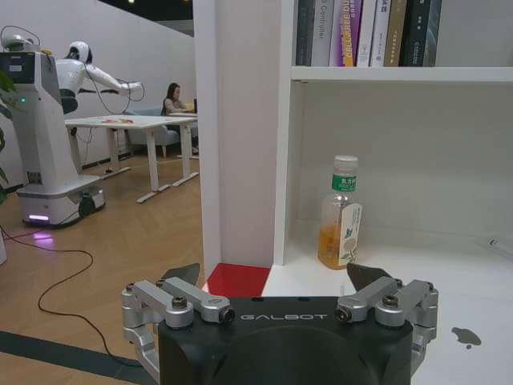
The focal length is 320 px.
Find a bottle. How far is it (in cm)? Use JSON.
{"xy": [341, 216], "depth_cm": 53.8}
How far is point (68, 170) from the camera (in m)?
2.48
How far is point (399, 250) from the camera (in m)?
0.65
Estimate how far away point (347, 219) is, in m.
0.54
